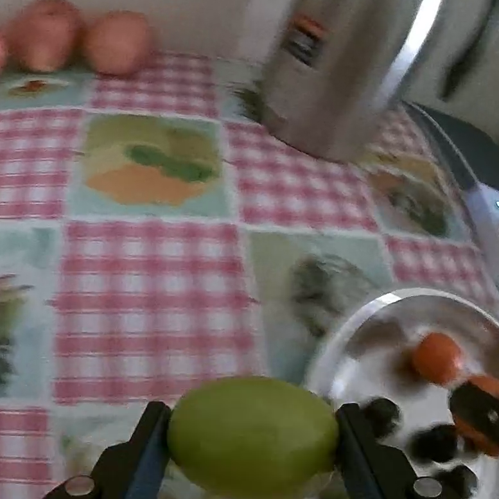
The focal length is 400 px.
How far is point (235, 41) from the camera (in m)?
0.376
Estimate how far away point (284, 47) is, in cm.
28.0
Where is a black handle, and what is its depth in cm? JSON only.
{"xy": [467, 58], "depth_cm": 20.5}
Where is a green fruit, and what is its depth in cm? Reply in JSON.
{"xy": [246, 438], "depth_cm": 9.8}
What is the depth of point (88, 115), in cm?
28.9
